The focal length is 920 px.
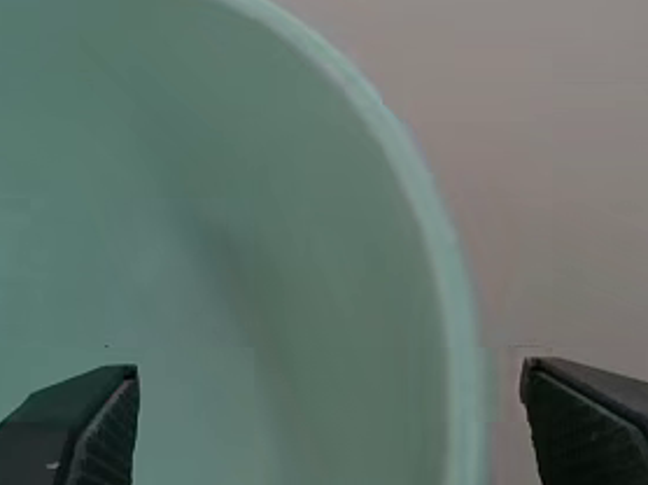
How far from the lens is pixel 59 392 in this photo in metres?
0.086

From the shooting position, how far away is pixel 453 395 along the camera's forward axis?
76mm

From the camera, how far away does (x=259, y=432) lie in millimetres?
129

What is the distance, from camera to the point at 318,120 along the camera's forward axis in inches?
4.05

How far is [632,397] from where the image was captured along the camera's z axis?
0.084 metres

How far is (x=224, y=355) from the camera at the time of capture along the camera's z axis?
0.136 m

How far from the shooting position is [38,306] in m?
0.149
